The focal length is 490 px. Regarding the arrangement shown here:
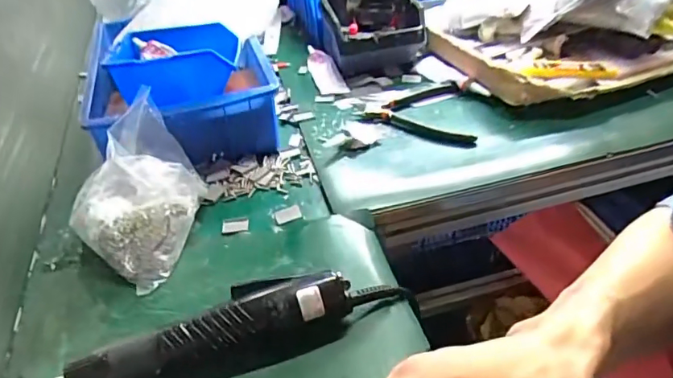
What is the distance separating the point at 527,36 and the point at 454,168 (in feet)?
0.696

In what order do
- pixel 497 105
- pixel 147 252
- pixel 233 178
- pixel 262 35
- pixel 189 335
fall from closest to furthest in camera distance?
1. pixel 189 335
2. pixel 147 252
3. pixel 233 178
4. pixel 497 105
5. pixel 262 35

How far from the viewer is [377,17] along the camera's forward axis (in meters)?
0.636

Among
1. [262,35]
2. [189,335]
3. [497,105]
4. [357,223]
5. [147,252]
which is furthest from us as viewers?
[262,35]

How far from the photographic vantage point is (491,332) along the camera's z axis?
103.3 centimetres

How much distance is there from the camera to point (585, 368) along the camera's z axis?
23.2cm

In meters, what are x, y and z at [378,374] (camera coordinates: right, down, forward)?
(0.029, 0.132, 0.356)

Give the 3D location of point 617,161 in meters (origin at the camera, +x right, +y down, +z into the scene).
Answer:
(0.283, -0.028, 0.513)

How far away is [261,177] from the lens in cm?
51.4

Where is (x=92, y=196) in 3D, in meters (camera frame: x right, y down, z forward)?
(-0.213, 0.007, 0.422)

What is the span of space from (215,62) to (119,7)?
0.367 metres

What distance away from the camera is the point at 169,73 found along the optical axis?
47.2cm

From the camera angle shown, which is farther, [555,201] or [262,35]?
[262,35]

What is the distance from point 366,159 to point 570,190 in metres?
0.215

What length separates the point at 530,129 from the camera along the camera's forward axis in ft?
1.804

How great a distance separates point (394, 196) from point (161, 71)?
25.8 centimetres

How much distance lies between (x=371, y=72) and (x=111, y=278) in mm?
426

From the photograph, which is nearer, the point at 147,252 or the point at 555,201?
the point at 147,252

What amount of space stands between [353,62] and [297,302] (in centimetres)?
38.6

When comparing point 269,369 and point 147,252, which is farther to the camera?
point 147,252

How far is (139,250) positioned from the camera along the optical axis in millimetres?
407

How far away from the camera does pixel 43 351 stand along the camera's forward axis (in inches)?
14.34

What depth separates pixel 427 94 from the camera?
611 millimetres
